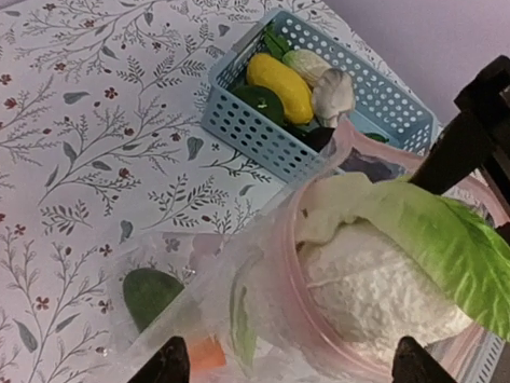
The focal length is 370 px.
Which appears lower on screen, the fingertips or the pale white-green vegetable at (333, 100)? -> the fingertips
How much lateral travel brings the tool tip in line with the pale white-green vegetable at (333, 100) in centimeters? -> right: 5.4
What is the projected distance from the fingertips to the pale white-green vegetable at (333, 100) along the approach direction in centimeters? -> 40.6
